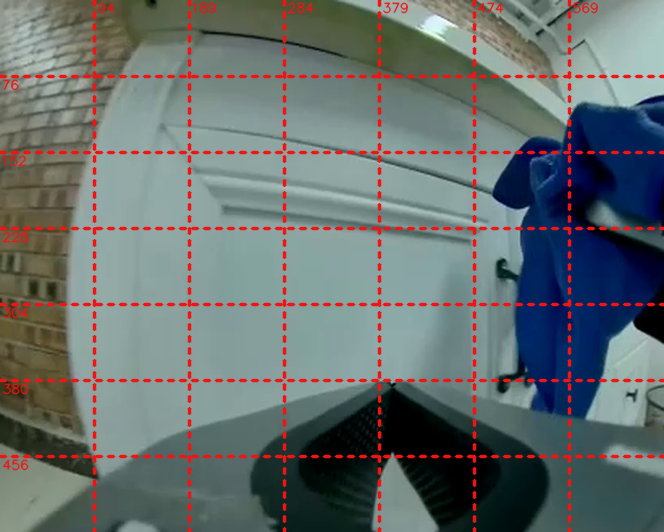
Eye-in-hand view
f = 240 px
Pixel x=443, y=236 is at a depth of 18.0 cm.
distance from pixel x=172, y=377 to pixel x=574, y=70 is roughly 238.7 cm
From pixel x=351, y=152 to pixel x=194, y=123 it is 10.7 cm.
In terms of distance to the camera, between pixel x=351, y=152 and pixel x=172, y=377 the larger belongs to pixel x=351, y=152.
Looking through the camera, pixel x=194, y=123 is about 14.1 cm away.
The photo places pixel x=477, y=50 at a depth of 14.4 cm.
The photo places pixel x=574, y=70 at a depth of 88.0 cm.
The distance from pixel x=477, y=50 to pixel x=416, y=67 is 6.0 cm.
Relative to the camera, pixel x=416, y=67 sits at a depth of 16.3 cm.
